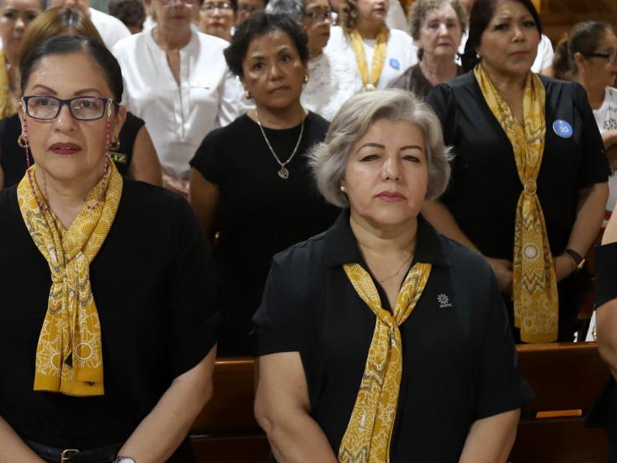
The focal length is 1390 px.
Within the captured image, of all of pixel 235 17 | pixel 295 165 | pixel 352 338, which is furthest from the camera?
pixel 235 17

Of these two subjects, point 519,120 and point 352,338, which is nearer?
point 352,338

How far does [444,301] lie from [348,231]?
19 cm

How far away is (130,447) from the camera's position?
2159mm

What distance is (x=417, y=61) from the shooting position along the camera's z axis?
5131 mm

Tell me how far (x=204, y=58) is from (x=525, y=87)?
1763mm

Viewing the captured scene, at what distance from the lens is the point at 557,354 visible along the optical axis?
3.00m

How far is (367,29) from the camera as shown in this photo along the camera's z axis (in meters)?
5.72

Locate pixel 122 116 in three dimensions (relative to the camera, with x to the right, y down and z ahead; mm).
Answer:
(-335, -208, 2543)

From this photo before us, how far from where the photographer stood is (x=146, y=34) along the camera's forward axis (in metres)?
4.84

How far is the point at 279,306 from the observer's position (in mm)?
2197

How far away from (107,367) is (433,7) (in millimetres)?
2573

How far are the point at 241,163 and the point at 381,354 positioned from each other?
49.5 inches

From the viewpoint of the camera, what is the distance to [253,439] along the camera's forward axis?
9.67 ft

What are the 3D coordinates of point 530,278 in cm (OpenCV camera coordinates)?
(54, 11, 337)

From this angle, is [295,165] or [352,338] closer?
[352,338]

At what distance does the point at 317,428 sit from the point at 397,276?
27 centimetres

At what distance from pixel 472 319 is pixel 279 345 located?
31cm

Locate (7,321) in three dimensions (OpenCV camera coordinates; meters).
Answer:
(-0.46, 0.14, 2.17)

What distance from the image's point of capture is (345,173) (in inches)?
90.5

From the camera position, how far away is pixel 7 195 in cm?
223

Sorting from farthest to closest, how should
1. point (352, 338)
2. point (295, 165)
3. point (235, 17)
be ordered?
point (235, 17), point (295, 165), point (352, 338)

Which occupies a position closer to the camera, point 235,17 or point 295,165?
point 295,165
